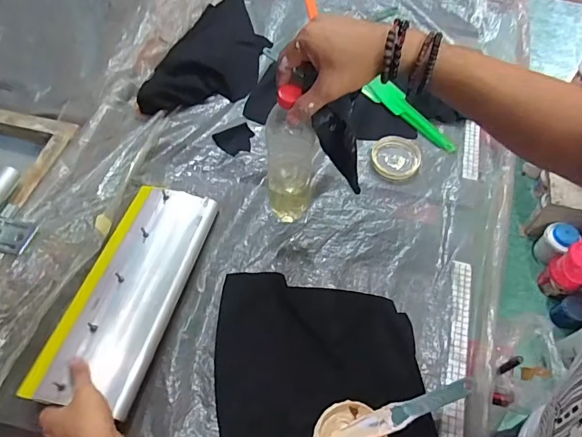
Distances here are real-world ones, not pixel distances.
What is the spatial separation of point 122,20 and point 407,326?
0.886 metres

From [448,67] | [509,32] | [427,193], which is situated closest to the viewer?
[448,67]

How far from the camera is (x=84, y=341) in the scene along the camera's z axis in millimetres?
588

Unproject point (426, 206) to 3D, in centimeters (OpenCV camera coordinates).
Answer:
(24.4, -2.1, 76.7)

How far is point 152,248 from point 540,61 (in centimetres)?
253.4

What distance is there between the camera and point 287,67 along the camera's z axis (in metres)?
0.486

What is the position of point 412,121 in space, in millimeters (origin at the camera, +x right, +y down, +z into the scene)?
(249, -197, 870)

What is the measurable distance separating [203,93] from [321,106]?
48.7 centimetres

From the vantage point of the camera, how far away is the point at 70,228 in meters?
0.686

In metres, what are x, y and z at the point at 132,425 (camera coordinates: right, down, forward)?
(-0.207, 0.272, 0.582)

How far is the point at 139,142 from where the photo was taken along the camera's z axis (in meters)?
0.827

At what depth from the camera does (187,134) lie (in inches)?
33.21

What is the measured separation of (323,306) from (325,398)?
0.134m

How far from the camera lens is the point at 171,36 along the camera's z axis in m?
0.948

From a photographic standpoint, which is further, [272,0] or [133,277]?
[272,0]

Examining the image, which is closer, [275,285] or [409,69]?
[409,69]

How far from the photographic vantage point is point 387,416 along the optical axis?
529 millimetres

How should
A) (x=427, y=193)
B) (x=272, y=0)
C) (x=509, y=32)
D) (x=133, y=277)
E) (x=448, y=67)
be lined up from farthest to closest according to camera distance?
(x=272, y=0) > (x=509, y=32) > (x=427, y=193) > (x=133, y=277) > (x=448, y=67)

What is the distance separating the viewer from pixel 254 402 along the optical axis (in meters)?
0.605

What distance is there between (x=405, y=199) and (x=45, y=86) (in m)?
0.754

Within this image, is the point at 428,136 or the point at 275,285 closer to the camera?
the point at 275,285

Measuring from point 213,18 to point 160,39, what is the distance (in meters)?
0.170

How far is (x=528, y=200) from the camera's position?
5.399ft
